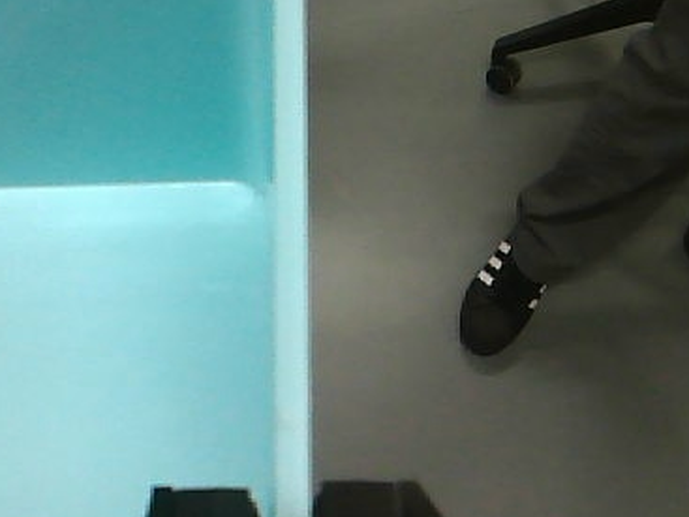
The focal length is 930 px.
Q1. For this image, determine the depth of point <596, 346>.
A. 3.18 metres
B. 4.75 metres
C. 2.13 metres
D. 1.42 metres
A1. D

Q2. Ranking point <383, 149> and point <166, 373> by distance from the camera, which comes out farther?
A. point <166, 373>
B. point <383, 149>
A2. B

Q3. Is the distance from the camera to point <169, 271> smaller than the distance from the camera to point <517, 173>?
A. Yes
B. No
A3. A

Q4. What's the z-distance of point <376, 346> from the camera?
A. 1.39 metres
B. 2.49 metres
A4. A

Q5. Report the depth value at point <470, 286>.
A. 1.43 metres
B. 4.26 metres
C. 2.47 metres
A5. A

